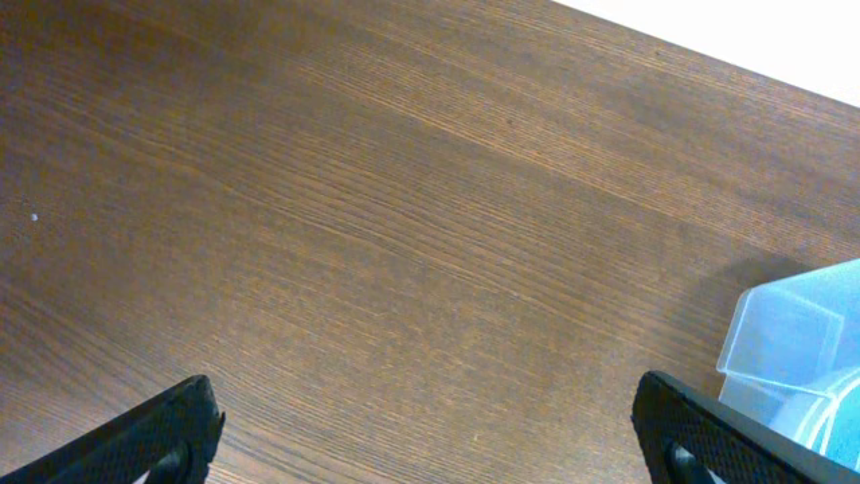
Prompt: How much farther forward along the approach axis is the container @ (789, 356) than the fingertips? (in meters) Return JSON.
Response: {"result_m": 0.169}

Prompt: Estimate the left/right move needed to align the gripper with the container @ (789, 356). (in meters) Return JSON. Count left as positive.
Response: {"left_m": -0.254}

